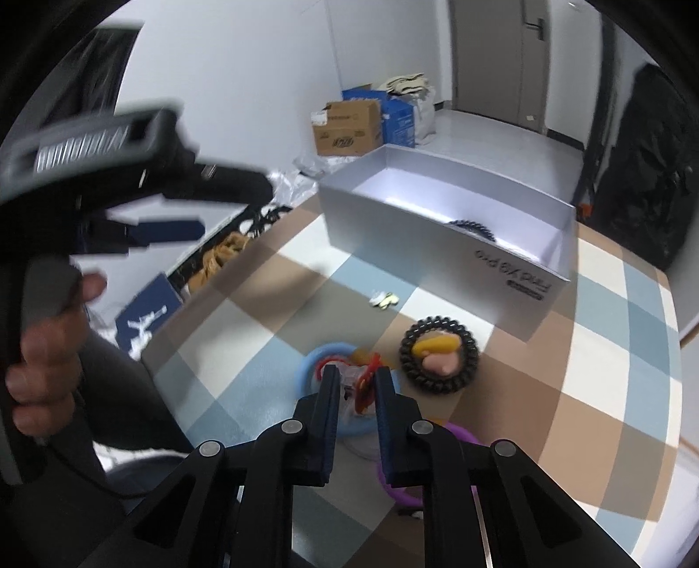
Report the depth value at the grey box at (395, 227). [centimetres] about 17.0 cm
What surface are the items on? They are on a table with a blue, brown and white checked covering.
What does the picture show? It shows a black two-fingered gripper over small items and rings on a checked table, with an open box nearby and a hand holding a black device.
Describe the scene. A black gripper reaches over a table with a checked cloth, where a few rings and small items lie near an open, pale box. A hand holding a black device is on the left. Behind the table are a brown cardboard box, a blue box, some bags and a grey door.
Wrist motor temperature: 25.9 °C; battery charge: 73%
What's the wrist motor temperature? The wrist motor temperature is 25.9 °C.
